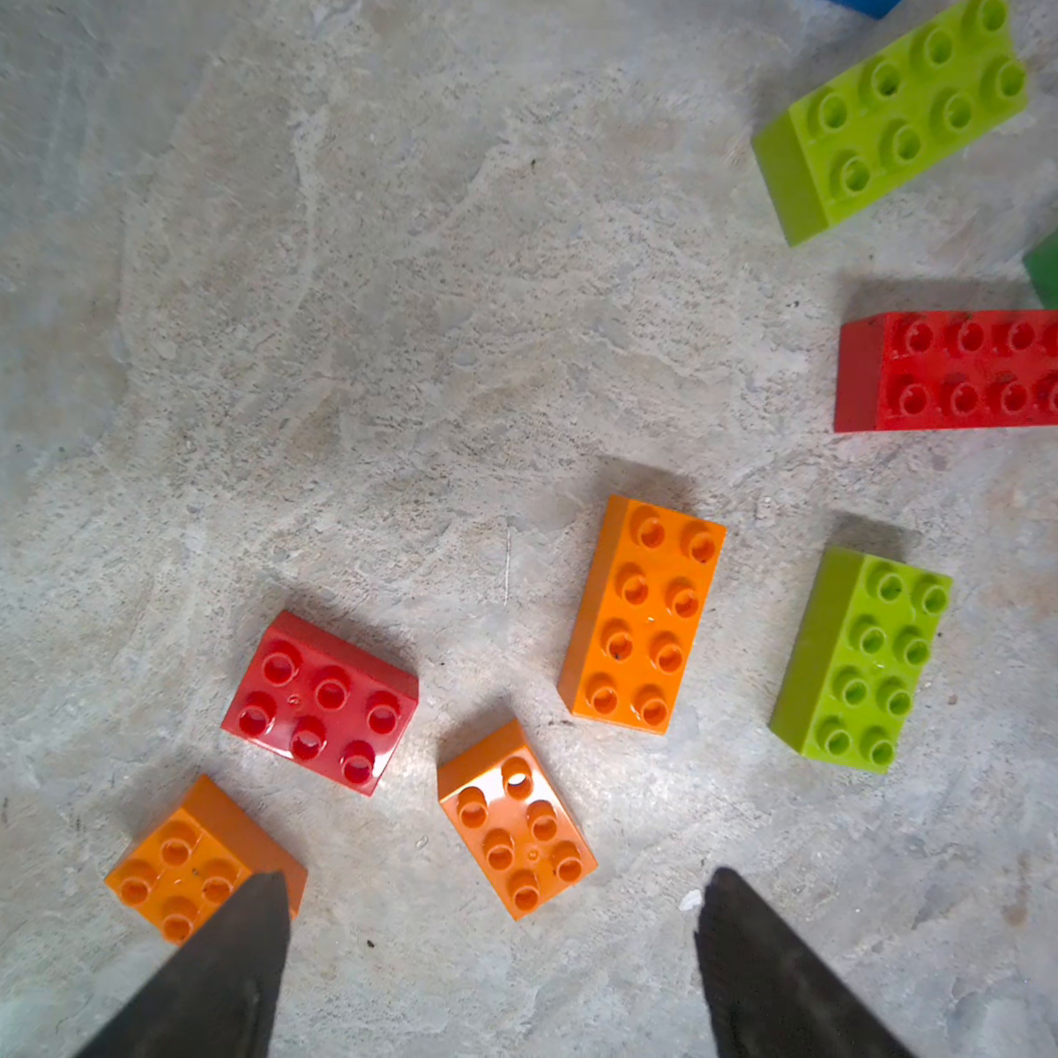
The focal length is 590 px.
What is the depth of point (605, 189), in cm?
17.0
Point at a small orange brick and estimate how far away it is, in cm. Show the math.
Pixel: (502, 806)
Endpoints: (470, 749), (560, 892)
Span in pixels = √((560 - 470)² + (892 - 749)²) = 169 px
Physical span ≈ 5.0 cm
Depth = focal length · physical span / span in pixels = 590 · 5.0 / 169 = 17.5 cm
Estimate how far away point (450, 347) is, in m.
0.172
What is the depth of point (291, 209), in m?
0.162
